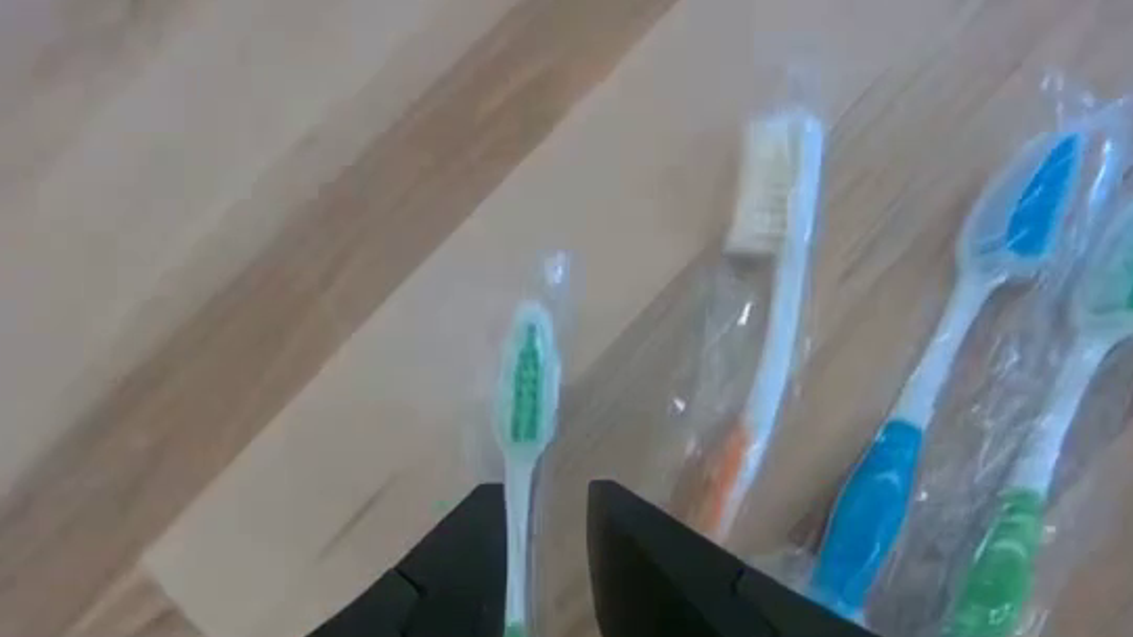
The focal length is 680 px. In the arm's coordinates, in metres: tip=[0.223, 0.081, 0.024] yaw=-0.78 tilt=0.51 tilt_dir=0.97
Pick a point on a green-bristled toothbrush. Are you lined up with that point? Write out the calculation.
Green-bristled toothbrush: at (530, 374)
Spot straight below the gripper: (555, 496)
Offset right in the image ≈ -0.005 m
Offset up in the image ≈ 0.026 m
Image right, in the arm's axes = (cos(yaw), sin(yaw)) = (cos(-0.78), sin(-0.78)) = (0.711, -0.703)
Image up, in the arm's axes = (-sin(yaw), cos(yaw)) = (0.703, 0.711)
Move = offset right × image right + offset up × image up = -0.005 × (0.711, -0.703) + 0.026 × (0.703, 0.711) = (0.015, 0.022) m
New position = tip + move = (0.223, 0.081) + (0.015, 0.022) = (0.238, 0.103) m
Distance to move = √(0.015² + 0.022²) = 0.027 m
Lined up (within 0.02 m)? 0.027 ≥ 0.02, so no
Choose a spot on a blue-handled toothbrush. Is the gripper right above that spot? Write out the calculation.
Blue-handled toothbrush: at (1010, 235)
Spot straight below the gripper: (555, 496)
Offset right in the image ≈ 0.089 m
Offset up in the image ≈ 0.050 m
Image right, in the arm's axes = (cos(yaw), sin(yaw)) = (cos(-0.78), sin(-0.78)) = (0.711, -0.703)
Image up, in the arm's axes = (-sin(yaw), cos(yaw)) = (0.703, 0.711)
Move = offset right × image right + offset up × image up = 0.089 × (0.711, -0.703) + 0.050 × (0.703, 0.711) = (0.098, -0.027) m
New position = tip + move = (0.223, 0.081) + (0.098, -0.027) = (0.321, 0.054) m
Distance to move = √(0.098² + (-0.027)²) = 0.102 m
Lined up (within 0.02 m)? 0.102 ≥ 0.02, so no
